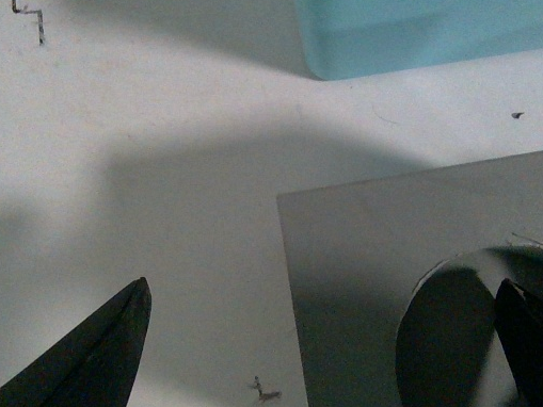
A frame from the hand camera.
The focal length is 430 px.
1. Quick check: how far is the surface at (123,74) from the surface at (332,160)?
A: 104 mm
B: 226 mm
A
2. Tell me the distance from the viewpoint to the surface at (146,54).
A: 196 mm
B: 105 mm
A
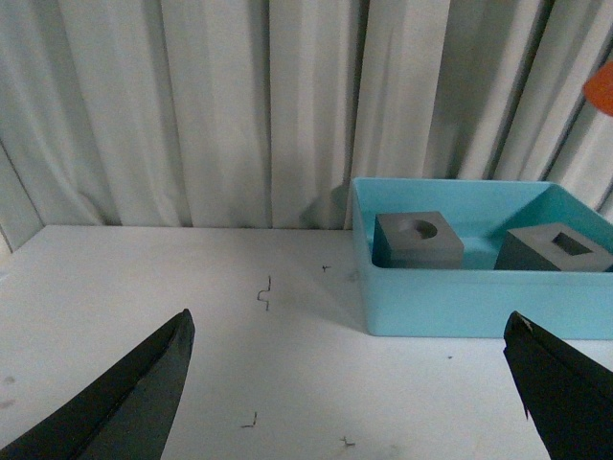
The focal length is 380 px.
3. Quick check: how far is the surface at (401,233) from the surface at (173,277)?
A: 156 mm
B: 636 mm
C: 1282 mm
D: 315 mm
D
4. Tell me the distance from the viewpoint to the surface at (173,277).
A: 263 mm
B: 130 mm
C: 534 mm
C
